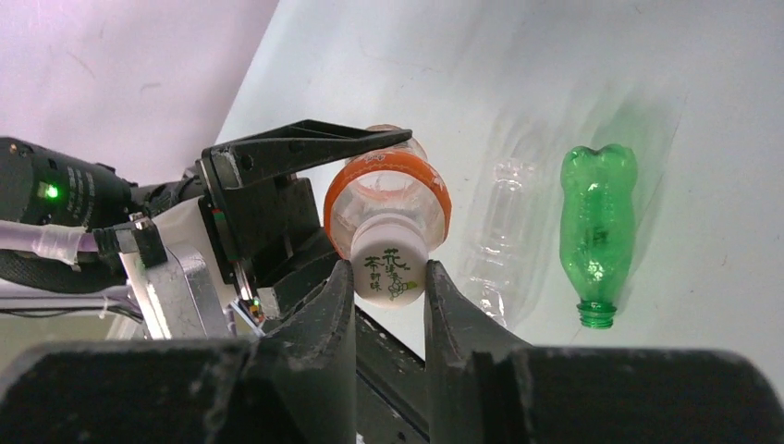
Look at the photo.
Which direction, right or left, is a sideways-moving arm going if it passes over the green bottle at (597,171) before the white cap at (387,245)?
a: left
b: right

a

Someone behind the camera has a finger on the white cap at (387,245). Should I tell them to slide it left or right to reach the green bottle at (597,171)?
a: left
b: right

b

Which one would leave more free room on a small plate if set down on it, the white cap at (387,245) or the green bottle at (597,171)?
a: the green bottle
b: the white cap

b

When resizing the outline of the white cap at (387,245) to match the green bottle at (597,171), would a scale factor below 1 be an error?
a: yes
b: no

a

If the photo were flipped upside down, which of the white cap at (387,245) or the green bottle at (597,171) would end up nearer the bottom edge?
a: the green bottle
b: the white cap

a

